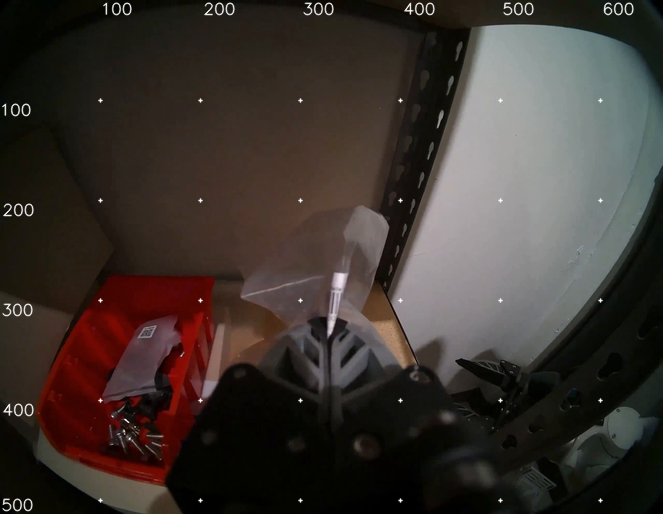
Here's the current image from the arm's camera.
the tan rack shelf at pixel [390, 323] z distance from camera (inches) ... 14.4
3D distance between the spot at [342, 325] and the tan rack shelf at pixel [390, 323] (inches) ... 10.9
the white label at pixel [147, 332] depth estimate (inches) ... 8.2
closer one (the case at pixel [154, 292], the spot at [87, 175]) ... case at pixel [154, 292]
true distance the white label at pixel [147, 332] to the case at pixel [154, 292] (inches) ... 1.5
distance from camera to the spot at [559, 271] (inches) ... 22.3
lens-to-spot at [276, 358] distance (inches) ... 3.4
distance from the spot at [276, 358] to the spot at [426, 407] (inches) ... 2.0
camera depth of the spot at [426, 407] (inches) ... 2.5
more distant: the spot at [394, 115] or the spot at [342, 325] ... spot at [394, 115]
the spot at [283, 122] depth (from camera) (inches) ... 11.1
